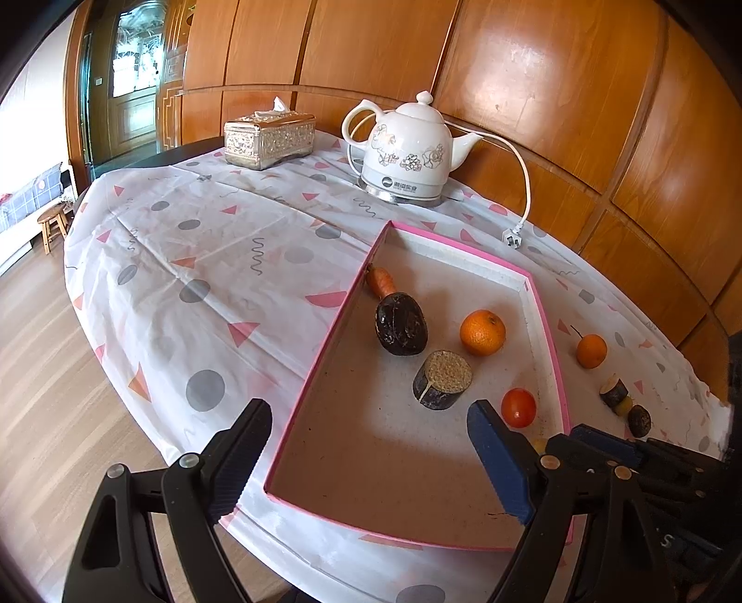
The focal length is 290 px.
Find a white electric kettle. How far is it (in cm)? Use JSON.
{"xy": [411, 151], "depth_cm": 37.0}
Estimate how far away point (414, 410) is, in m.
0.19
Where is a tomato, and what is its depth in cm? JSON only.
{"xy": [519, 405], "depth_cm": 17.8}
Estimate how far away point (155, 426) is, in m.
0.16
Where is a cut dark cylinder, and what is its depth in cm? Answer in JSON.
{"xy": [444, 375], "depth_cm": 18.0}
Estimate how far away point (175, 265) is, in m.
0.24
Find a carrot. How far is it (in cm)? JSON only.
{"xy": [380, 281], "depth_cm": 24.6}
